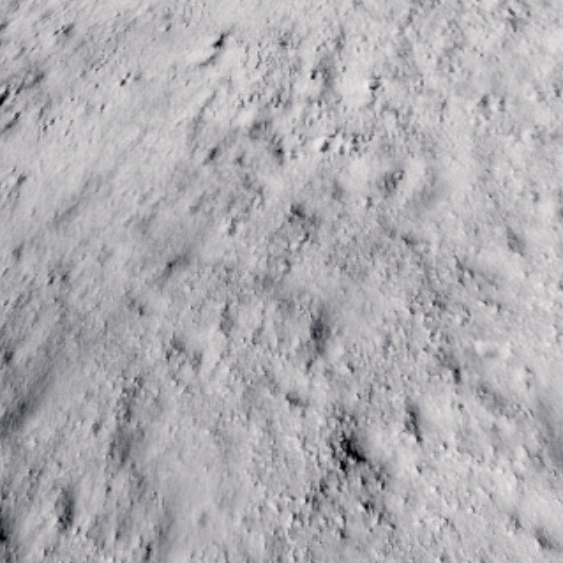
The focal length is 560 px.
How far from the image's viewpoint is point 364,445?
925 cm

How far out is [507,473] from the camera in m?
8.40

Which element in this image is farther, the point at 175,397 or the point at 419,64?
the point at 419,64

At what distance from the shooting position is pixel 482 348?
9.79 m

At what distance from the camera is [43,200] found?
15585 mm

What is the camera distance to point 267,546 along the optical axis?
858cm

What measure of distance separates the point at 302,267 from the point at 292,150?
4.12 m

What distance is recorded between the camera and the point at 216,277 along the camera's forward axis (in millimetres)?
12415

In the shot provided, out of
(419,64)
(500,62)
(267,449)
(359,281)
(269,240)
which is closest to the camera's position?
(267,449)

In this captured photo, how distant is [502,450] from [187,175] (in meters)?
10.1

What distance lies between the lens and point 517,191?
11.7 m

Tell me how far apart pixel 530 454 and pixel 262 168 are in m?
9.07

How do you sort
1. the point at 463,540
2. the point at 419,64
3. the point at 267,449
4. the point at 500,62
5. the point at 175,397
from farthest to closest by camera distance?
1. the point at 419,64
2. the point at 500,62
3. the point at 175,397
4. the point at 267,449
5. the point at 463,540

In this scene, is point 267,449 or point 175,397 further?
point 175,397

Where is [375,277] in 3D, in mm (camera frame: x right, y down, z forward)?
(1861, -129, 11373)

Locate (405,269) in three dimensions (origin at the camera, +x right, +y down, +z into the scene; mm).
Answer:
(2455, -304, 11339)

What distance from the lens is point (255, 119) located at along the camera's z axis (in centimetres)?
1596

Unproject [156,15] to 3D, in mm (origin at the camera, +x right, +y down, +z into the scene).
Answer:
(-5172, -11036, 22074)

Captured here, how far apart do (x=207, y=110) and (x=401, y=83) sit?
5.83 m

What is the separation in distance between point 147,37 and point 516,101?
46.4 feet

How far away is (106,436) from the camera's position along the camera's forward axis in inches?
408

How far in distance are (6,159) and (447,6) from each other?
14754 mm

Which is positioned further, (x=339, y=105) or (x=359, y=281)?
(x=339, y=105)
